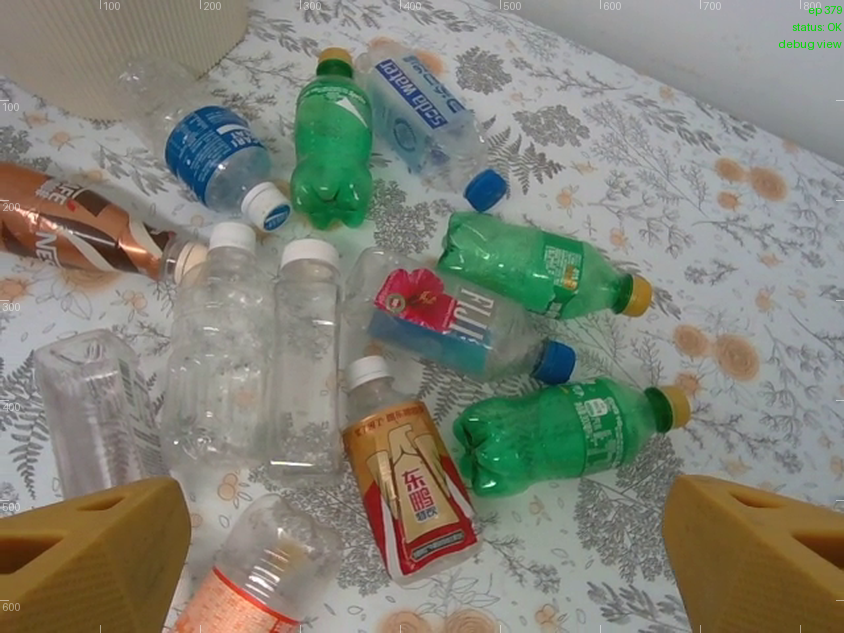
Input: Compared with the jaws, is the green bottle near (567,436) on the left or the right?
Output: Right
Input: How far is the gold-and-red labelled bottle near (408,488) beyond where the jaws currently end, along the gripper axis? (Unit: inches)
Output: ~5.9 inches
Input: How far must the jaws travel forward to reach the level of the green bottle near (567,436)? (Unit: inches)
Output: ~7.2 inches
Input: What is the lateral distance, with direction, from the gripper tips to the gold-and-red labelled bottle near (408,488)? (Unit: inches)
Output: Left by 0.4 inches
